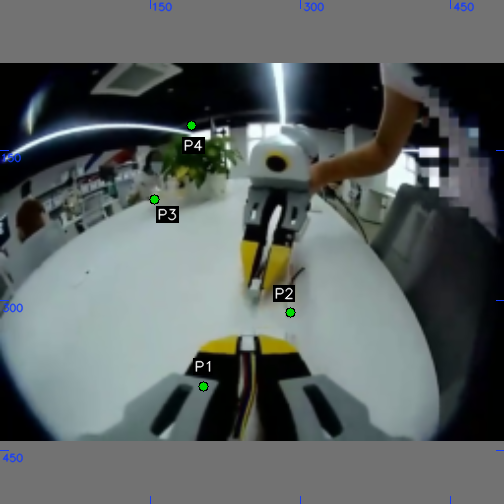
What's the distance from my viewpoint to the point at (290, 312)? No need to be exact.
0.17 m.
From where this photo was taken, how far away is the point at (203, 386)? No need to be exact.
Estimated at 0.05 m.
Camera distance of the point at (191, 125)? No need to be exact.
It's about 3.82 m away.
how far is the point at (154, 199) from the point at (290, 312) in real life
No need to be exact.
I get 0.74 m.
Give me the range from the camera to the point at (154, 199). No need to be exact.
0.64 m from the camera.
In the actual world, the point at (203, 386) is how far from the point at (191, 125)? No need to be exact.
Roughly 6.01 m.
